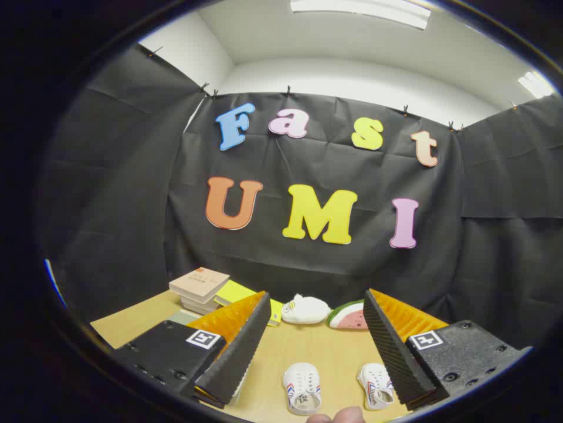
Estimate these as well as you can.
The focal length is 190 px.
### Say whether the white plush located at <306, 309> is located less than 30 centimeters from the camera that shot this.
nope

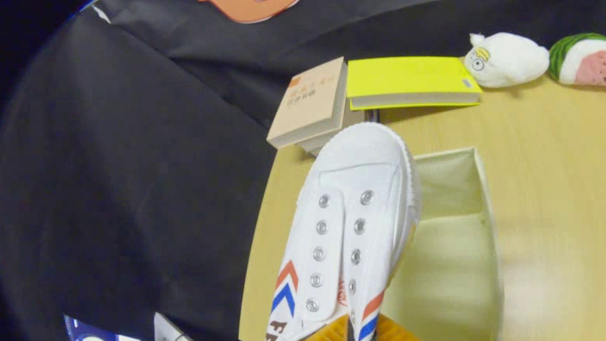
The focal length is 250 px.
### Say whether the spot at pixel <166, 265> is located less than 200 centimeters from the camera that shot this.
yep

